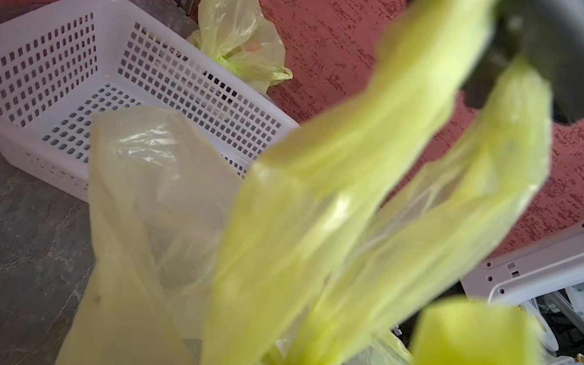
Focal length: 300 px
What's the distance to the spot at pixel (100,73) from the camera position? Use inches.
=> 16.5 inches
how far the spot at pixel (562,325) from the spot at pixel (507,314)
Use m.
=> 1.514 metres
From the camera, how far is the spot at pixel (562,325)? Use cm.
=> 114.2 centimetres
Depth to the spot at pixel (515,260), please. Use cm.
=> 41.1 centimetres
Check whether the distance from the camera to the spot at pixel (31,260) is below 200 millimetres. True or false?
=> False
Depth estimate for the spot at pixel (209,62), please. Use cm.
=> 43.5 centimetres
